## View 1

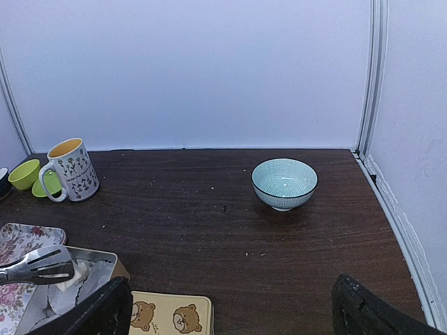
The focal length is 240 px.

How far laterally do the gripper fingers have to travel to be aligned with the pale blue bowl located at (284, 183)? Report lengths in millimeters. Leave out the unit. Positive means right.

102

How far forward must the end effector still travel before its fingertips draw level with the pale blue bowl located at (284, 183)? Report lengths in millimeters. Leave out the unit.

311

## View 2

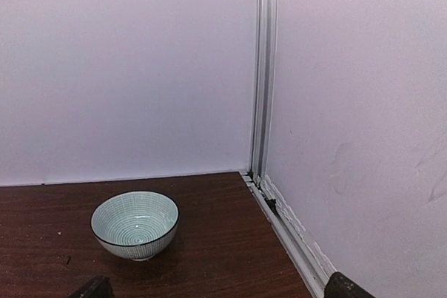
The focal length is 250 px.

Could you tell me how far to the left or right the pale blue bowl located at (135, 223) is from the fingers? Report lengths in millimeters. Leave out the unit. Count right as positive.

-110

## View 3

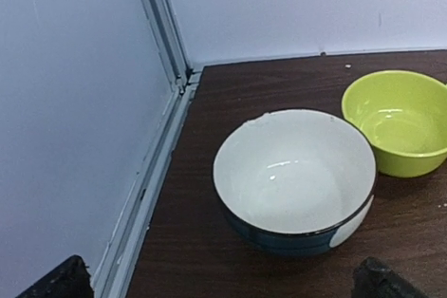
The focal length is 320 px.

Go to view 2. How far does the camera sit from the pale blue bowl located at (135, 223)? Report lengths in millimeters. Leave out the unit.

325

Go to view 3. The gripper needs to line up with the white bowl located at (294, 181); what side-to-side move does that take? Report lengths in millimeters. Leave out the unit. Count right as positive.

59

